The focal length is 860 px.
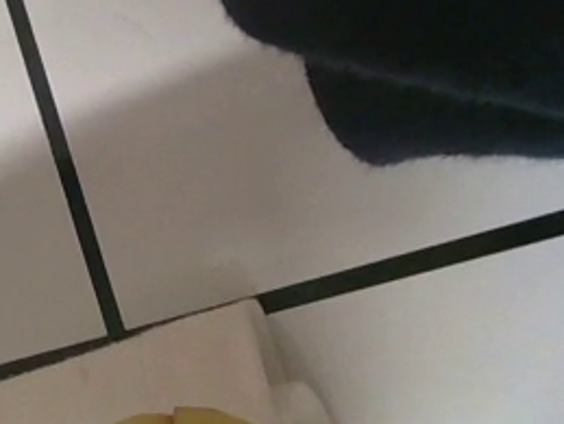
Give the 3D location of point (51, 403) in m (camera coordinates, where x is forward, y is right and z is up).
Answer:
(0.173, -0.047, -0.039)

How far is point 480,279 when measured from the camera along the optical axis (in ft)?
0.497

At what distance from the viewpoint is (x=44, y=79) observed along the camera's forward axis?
0.545 ft

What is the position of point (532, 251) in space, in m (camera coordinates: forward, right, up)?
(0.149, 0.040, -0.006)

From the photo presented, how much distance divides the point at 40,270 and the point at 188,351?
1.36 inches

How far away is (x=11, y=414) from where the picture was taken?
17.5 centimetres

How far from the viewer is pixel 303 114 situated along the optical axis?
6.11 inches

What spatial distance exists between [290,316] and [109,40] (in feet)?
0.204

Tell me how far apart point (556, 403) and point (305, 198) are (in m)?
0.053

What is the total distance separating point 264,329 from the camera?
161 mm

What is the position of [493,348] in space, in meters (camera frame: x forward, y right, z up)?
(0.152, 0.034, -0.023)

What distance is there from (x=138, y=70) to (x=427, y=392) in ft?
0.255

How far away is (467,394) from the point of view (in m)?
0.154

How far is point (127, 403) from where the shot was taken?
16.8 cm

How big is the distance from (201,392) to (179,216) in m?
0.033

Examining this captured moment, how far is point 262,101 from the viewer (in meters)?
0.156

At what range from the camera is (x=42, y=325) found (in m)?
0.171

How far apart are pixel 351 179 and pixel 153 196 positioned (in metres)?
0.038
